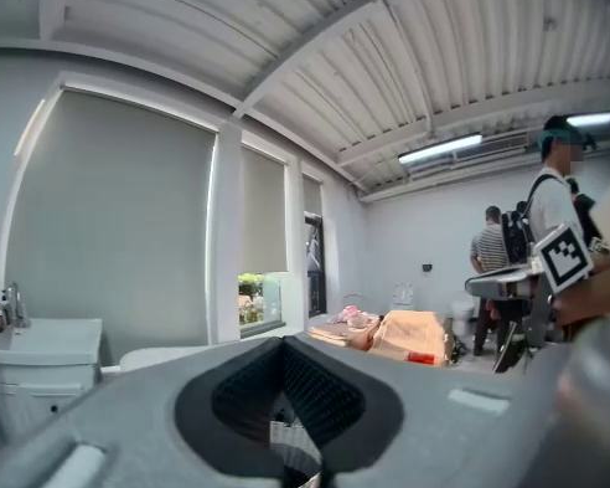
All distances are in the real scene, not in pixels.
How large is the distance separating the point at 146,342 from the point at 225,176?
59.86 inches

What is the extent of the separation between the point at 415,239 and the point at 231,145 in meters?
3.571

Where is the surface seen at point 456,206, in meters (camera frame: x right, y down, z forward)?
(2.871, -0.690, 3.042)

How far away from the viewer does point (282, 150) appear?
7.271ft

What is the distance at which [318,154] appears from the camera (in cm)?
254.4

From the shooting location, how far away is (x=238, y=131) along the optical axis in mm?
1736

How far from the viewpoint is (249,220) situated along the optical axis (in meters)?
1.907

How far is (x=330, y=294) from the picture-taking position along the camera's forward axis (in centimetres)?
288.1

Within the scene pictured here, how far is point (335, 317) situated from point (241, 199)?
5.377 feet

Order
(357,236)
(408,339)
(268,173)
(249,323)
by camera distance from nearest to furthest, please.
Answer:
(408,339) < (249,323) < (268,173) < (357,236)

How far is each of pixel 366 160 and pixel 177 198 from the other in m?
2.985

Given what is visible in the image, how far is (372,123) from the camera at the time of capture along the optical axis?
217.5 centimetres

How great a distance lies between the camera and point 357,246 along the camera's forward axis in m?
3.528

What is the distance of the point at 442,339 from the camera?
118.5cm

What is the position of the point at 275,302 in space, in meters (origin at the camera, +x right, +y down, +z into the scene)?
(-0.364, 0.749, 2.309)

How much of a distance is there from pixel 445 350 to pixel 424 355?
202 millimetres

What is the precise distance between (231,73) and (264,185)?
124.6 cm

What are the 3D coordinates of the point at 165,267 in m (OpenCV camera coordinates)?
(-1.064, 0.184, 1.201)

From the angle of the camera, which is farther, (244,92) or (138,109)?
(244,92)

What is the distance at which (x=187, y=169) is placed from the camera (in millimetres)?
1421

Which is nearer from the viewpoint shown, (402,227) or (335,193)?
(335,193)

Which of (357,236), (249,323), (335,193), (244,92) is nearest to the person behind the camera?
(244,92)

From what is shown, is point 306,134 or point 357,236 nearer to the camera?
point 306,134
